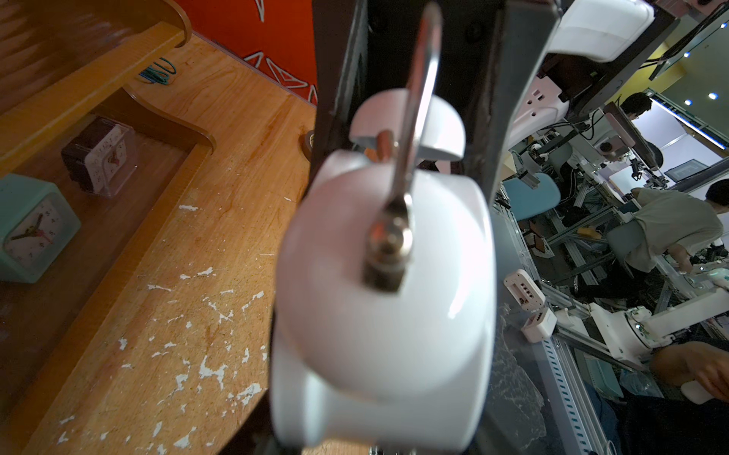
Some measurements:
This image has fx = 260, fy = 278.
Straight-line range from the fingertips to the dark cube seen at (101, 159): 31.8 centimetres.
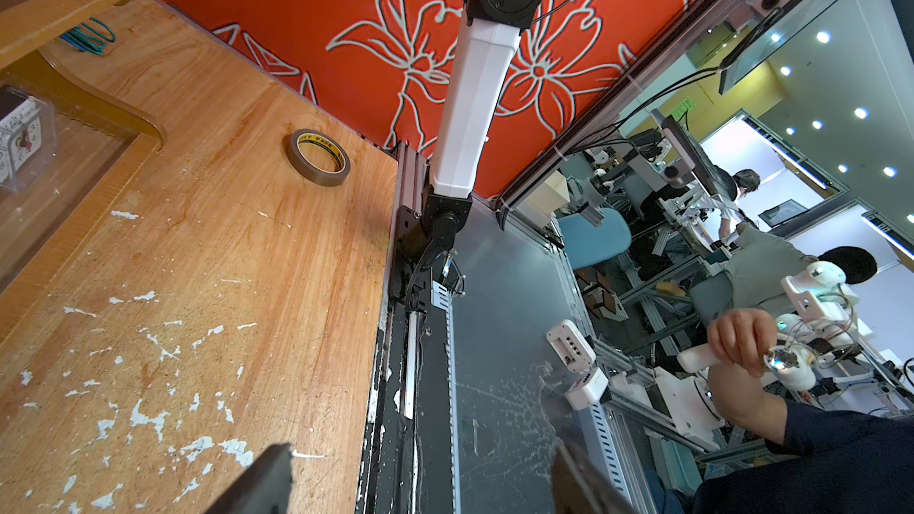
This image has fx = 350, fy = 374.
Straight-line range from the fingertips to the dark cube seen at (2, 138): 36.9 centimetres.
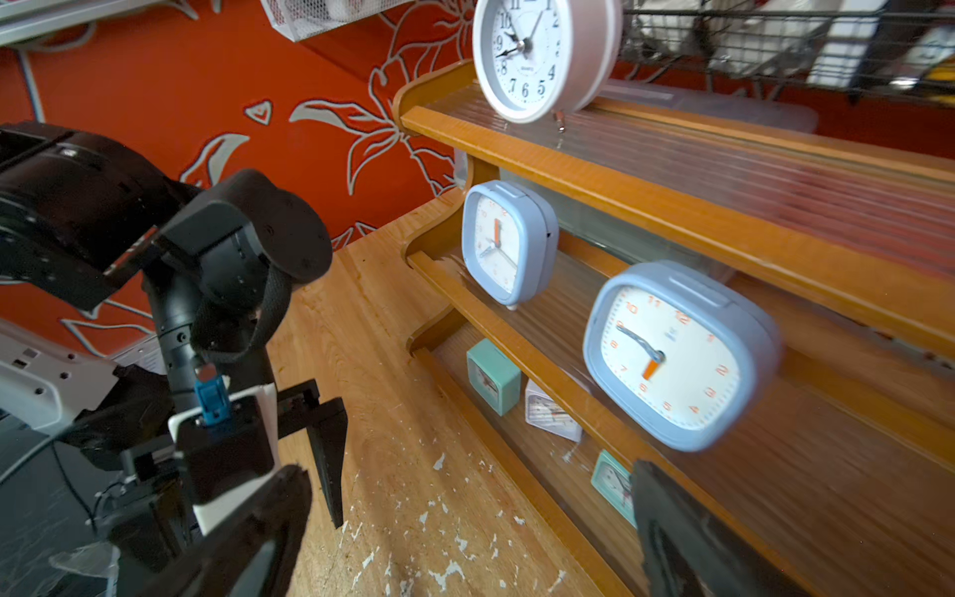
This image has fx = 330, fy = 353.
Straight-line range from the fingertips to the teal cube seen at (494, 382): 27.0 centimetres.
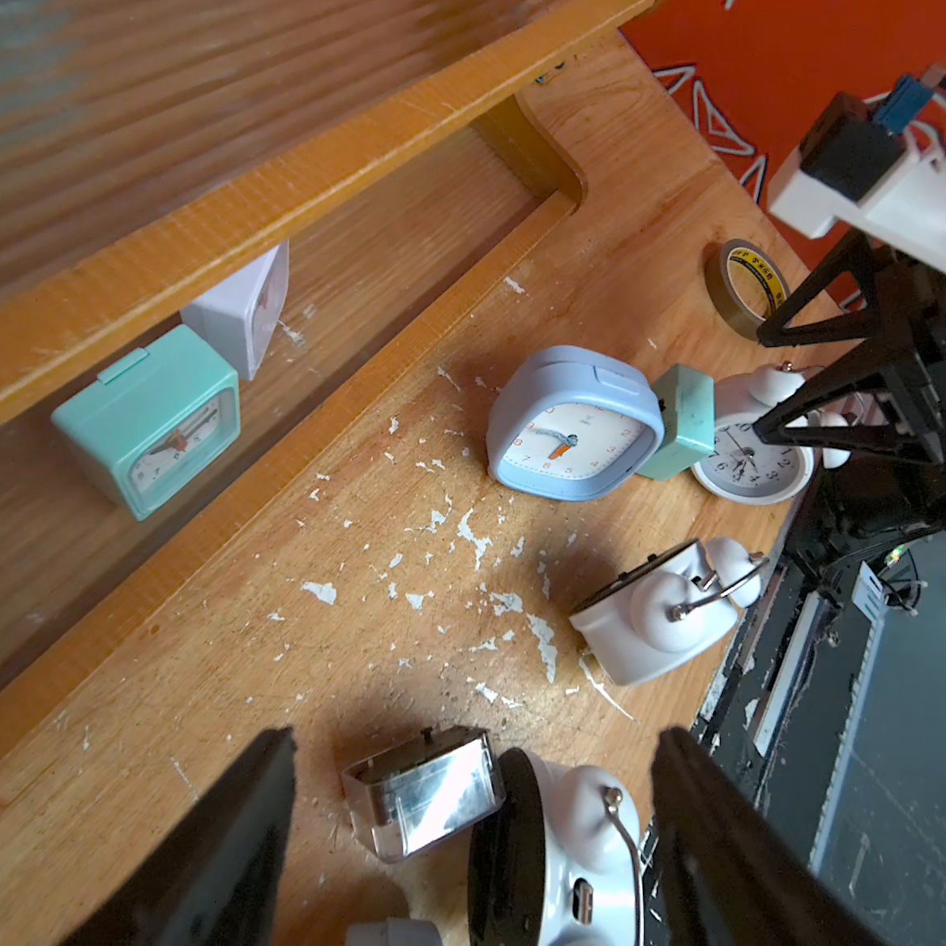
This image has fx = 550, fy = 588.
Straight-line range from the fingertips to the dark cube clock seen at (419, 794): 15.3 centimetres.
